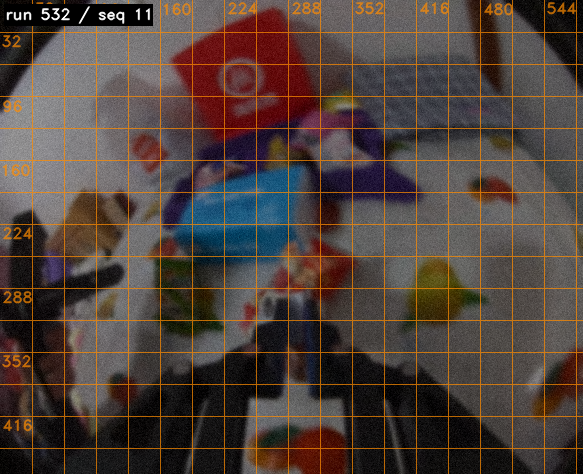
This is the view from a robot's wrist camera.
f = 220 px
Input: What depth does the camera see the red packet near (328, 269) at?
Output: 18.3 centimetres
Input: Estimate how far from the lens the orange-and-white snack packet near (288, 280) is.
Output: 12.6 centimetres
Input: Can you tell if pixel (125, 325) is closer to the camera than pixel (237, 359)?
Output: No
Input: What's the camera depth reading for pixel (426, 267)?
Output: 17.6 centimetres
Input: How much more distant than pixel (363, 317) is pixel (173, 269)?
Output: 3.8 centimetres
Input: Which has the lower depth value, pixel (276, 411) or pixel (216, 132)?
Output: Pixel (276, 411)
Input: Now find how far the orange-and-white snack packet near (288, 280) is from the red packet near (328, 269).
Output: 6.5 centimetres
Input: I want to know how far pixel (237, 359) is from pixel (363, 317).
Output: 12.6 centimetres
